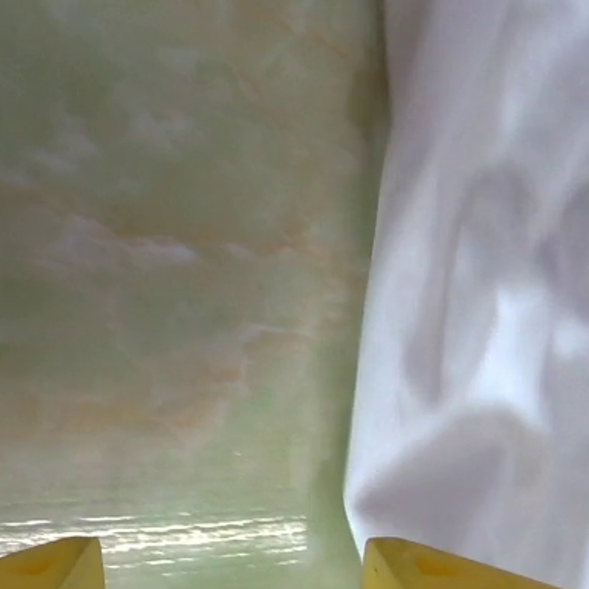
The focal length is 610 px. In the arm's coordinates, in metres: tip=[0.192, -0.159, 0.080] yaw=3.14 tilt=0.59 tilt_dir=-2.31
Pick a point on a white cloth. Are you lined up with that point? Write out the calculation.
White cloth: at (534, 429)
Spot straight below the gripper: (125, 435)
Gap right in the picture ≈ 0.135 m
Gap up in the picture ≈ -0.008 m
Picture right, in the arm's axes = (cos(yaw), sin(yaw)) = (cos(3.14), sin(3.14)) = (-1.000, 0.002)
Picture up, in the arm's axes = (-sin(yaw), cos(yaw)) = (-0.002, -1.000)
Move = gap right × picture right + gap up × picture up = 0.135 × (-1.000, 0.002) + (-0.008) × (-0.002, -1.000) = (-0.135, 0.008) m
Target = tip + move = (0.192, -0.159) + (-0.135, 0.008) = (0.057, -0.151) m
Length of the move = √((-0.135)² + 0.008²) = 0.135 m
Lined up (within 0.02 m)? 0.135 ≥ 0.02, so no
